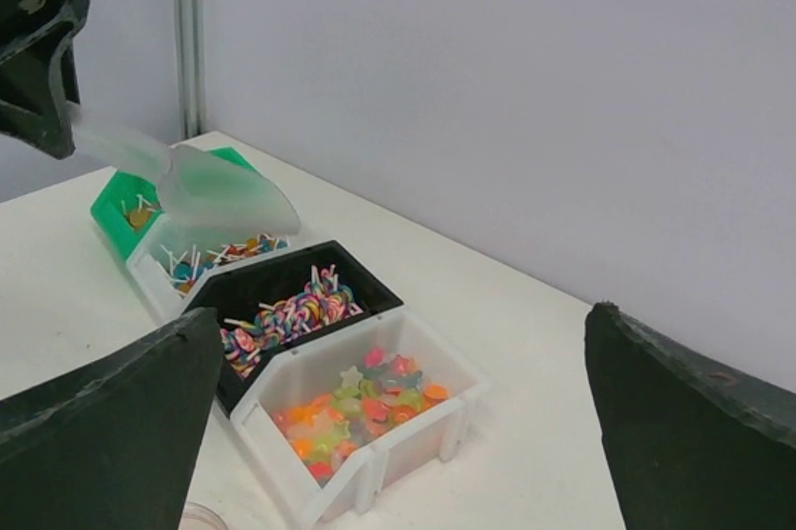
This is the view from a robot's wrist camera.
Which is closest to the camera between the gummy bin near [297, 376] and the translucent scoop near [217, 197]?
a. the gummy bin
b. the translucent scoop
a

Give me a length estimate for the gummy bin near [297, 376].
a. 9.8 centimeters
b. 19.1 centimeters
c. 37.4 centimeters
d. 5.0 centimeters
b

Tell me the width of the gummy bin near [297, 376] in the real world.
a. 20.2 centimeters
b. 30.9 centimeters
c. 13.2 centimeters
c

Please compute the straight-line distance between the gummy bin near [297, 376] and the translucent scoop near [217, 197].
a. 17.4 centimeters
b. 26.0 centimeters
c. 11.6 centimeters
d. 38.9 centimeters
b

